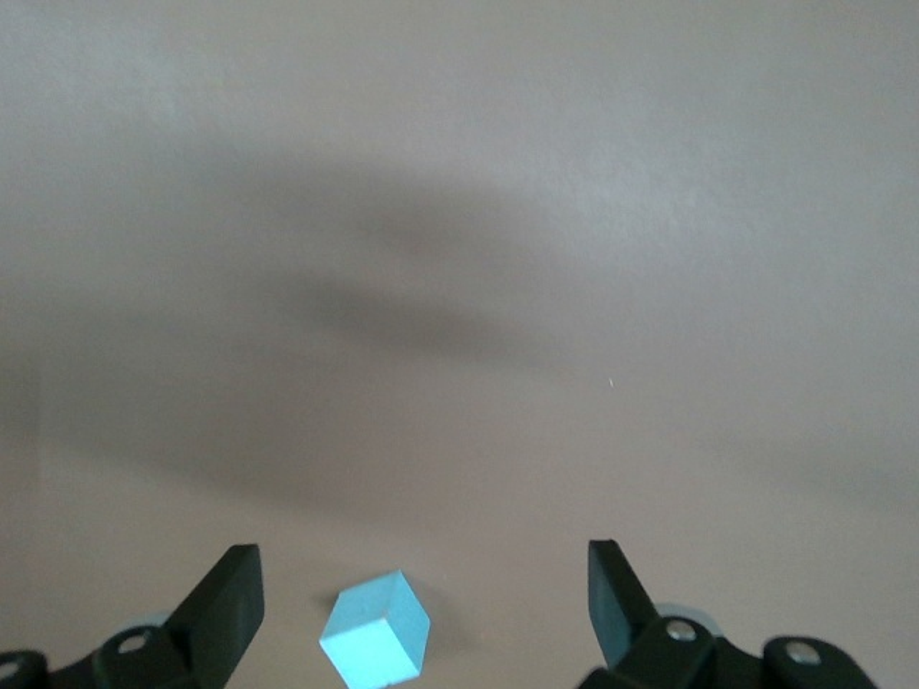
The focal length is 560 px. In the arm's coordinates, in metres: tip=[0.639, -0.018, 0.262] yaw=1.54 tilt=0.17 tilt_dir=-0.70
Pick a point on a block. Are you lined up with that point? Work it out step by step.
Block: pixel (375, 635)
Spot straight below the gripper: (482, 339)
Error right in the image ≈ -0.081 m
Error up in the image ≈ -0.231 m
Image right, in the arm's axes = (cos(yaw), sin(yaw)) = (cos(1.54), sin(1.54)) = (0.031, 1.000)
Image up, in the arm's axes = (-sin(yaw), cos(yaw)) = (-1.000, 0.031)
Move = error right * image right + error up * image up = -0.081 * (0.031, 1.000) + (-0.231) * (-1.000, 0.031) = (0.228, -0.088) m
Target = tip + move = (0.639, -0.018) + (0.228, -0.088) = (0.867, -0.106) m
Length of the move = sqrt(0.228^2 + (-0.088)^2) = 0.244 m
Lined up (within 0.02 m)? 0.244 >= 0.02, so no
